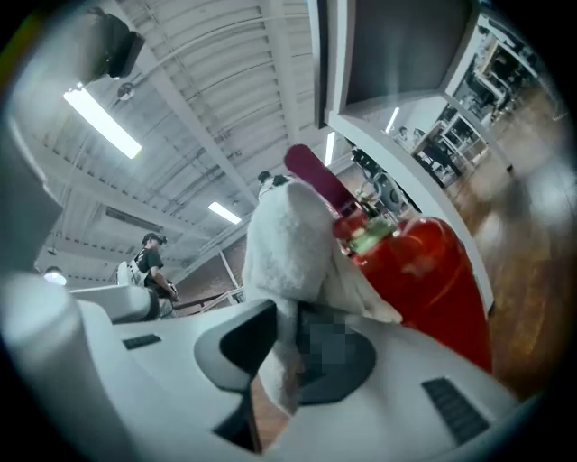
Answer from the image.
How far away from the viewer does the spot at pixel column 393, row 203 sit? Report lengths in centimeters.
122.7
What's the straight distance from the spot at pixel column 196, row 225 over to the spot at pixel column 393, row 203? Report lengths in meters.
4.332
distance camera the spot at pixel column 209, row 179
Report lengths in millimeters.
2587
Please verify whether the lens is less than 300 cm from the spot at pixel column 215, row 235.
no
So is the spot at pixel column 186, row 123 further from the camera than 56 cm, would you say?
yes
